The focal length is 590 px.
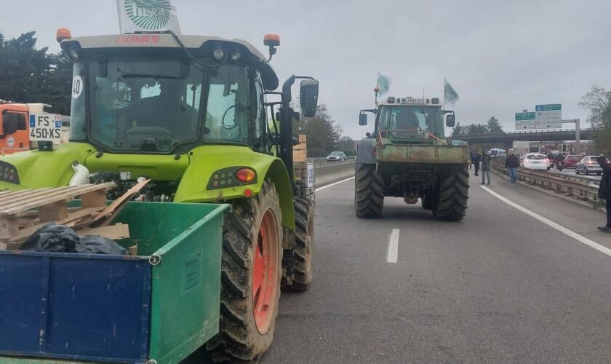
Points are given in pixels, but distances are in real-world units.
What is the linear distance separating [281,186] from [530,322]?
8.96ft

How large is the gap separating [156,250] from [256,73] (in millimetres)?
2234

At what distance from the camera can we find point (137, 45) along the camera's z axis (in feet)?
15.9

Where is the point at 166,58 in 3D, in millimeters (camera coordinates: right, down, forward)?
(-1162, -1034, 4941)

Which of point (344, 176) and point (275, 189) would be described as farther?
point (344, 176)

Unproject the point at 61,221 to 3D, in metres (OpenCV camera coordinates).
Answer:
(-1.45, 0.23, 3.49)

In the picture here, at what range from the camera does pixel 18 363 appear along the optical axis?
2770mm

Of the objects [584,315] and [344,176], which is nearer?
[584,315]

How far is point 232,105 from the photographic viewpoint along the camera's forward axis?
5059 millimetres

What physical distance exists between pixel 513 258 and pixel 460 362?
4.85m

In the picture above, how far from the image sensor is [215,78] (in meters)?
4.96

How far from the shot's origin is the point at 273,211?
479 cm

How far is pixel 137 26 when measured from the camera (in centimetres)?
568

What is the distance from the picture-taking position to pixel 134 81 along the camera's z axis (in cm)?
497

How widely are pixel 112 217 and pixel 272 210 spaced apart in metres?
1.41

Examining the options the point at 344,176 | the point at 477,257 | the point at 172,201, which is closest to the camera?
the point at 172,201

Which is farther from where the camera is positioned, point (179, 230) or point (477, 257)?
point (477, 257)

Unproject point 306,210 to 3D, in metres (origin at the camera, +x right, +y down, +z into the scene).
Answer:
(0.01, 0.32, 6.65)

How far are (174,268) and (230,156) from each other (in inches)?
68.7

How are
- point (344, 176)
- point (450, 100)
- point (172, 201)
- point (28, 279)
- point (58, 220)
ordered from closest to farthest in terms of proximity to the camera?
point (28, 279) < point (58, 220) < point (172, 201) < point (450, 100) < point (344, 176)

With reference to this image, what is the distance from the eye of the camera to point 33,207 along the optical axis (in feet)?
11.0

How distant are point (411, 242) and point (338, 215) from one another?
14.5 ft

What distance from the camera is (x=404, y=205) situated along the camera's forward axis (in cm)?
1811
